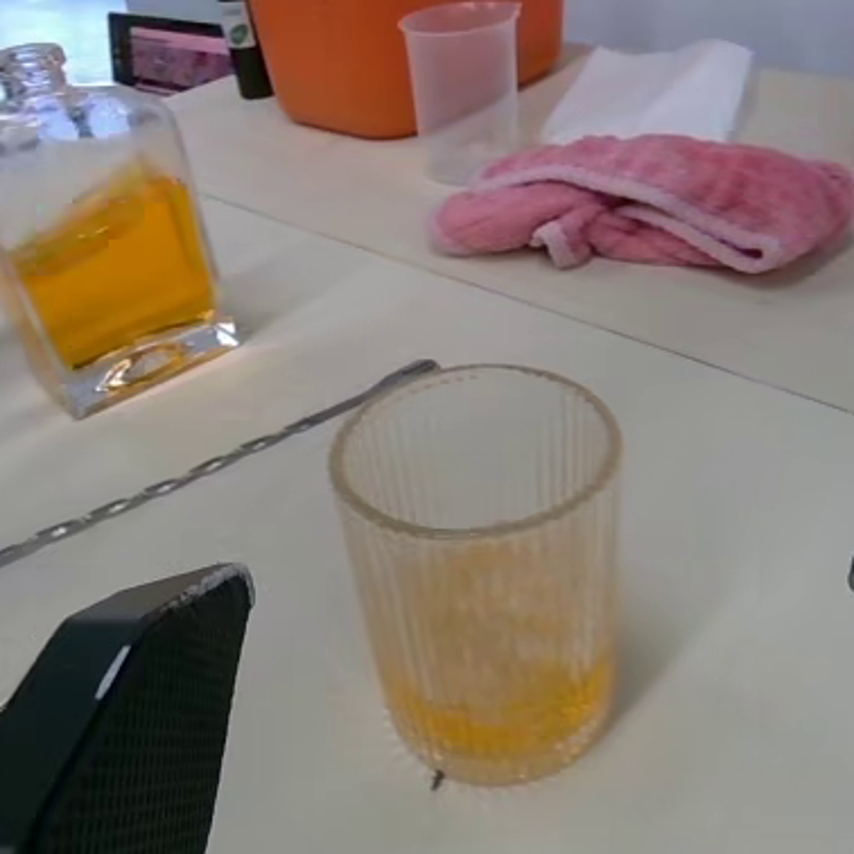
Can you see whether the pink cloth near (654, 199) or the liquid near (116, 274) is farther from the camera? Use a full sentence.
Given the pink cloth near (654, 199) and the liquid near (116, 274), the farther one from the lens is the pink cloth.
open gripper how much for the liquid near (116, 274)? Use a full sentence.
The physical width of the liquid near (116, 274) comes out to 3.2 inches.
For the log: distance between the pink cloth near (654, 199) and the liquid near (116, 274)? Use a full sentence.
A straight line from the pink cloth near (654, 199) to the liquid near (116, 274) would be 10.3 inches long.
